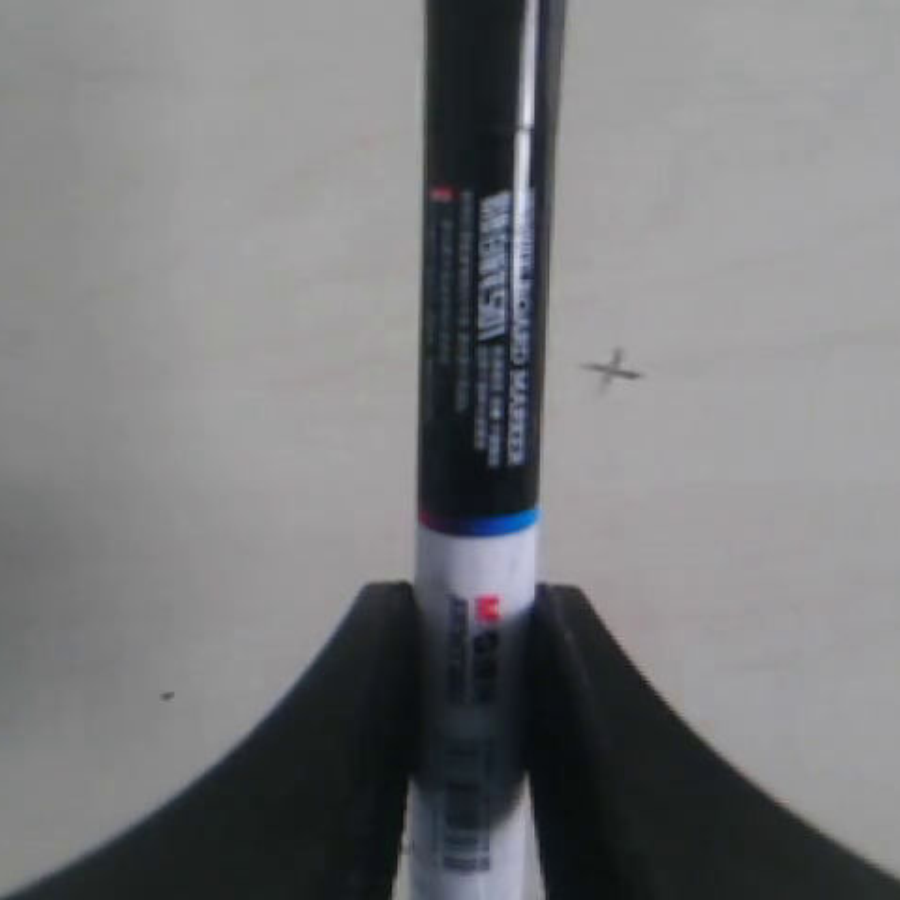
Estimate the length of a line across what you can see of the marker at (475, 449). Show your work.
True span ≈ 1.3 cm
Endpoints: (419, 448), (538, 451)
Span in the image = √((538 - 419)² + (451 - 448)²) = 119 px
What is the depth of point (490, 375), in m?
0.10
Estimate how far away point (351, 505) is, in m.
0.17
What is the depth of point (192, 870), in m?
0.06
